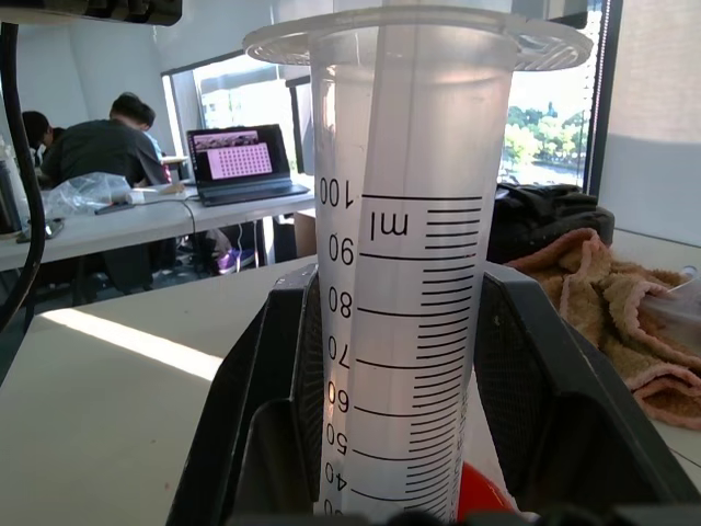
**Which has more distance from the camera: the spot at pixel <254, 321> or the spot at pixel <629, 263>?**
spot at pixel <629, 263>

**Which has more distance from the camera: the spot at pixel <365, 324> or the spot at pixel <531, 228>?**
spot at pixel <531, 228>

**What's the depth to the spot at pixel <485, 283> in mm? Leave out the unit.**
83

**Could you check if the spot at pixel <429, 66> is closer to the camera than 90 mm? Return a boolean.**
True

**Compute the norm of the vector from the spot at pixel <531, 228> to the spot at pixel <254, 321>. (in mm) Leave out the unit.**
480

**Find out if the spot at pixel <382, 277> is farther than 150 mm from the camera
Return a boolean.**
False

